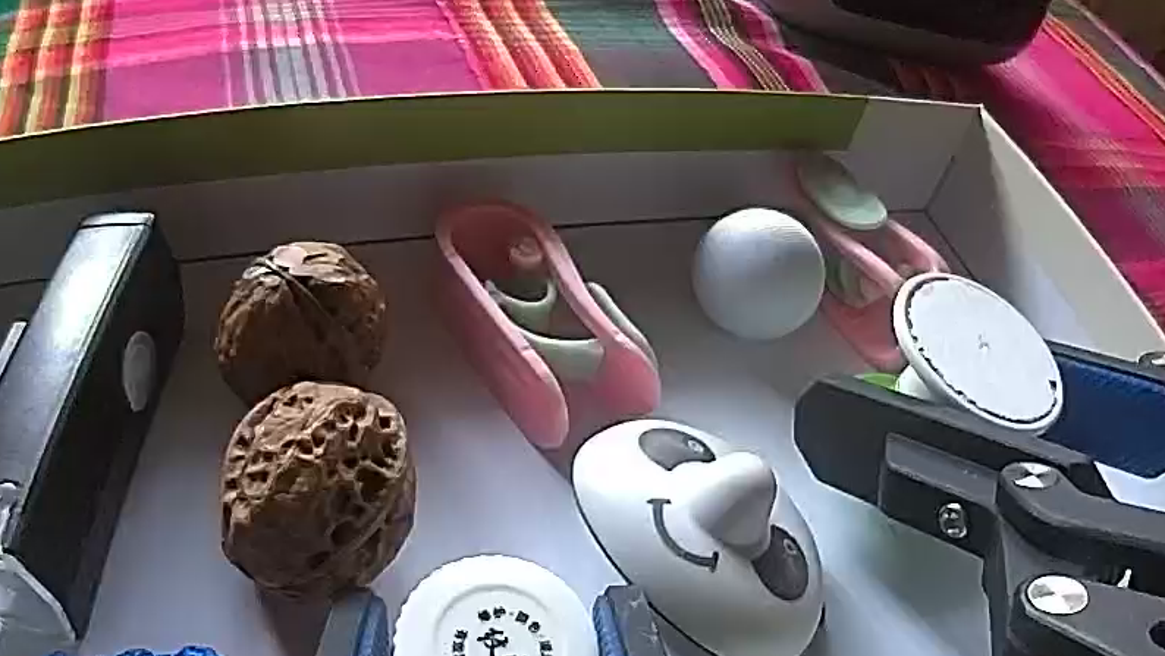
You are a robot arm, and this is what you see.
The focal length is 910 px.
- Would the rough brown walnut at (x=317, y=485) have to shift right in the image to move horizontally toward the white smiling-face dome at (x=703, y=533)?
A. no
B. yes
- B
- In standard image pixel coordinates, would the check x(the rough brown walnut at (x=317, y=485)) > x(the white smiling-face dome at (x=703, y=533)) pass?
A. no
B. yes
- A
